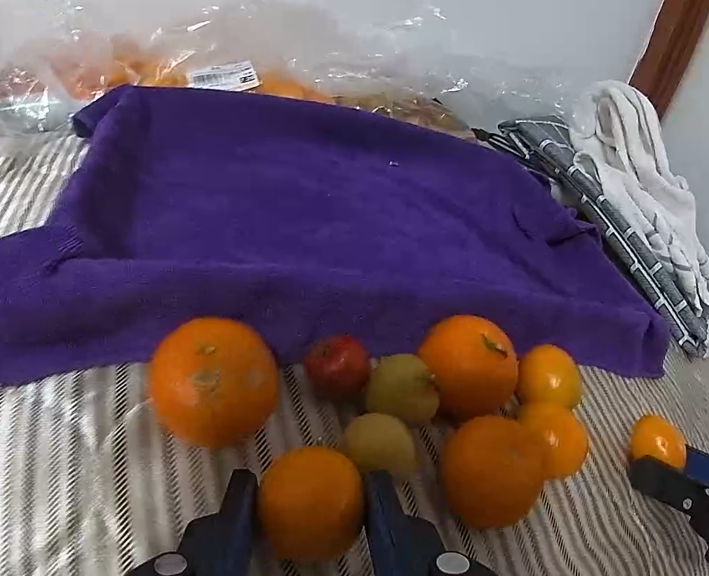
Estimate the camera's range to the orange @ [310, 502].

95 millimetres

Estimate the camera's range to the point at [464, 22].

390 millimetres

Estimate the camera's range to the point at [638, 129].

386 millimetres

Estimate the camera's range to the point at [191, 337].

120 millimetres

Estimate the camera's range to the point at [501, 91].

413 millimetres

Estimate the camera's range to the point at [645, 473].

168 millimetres

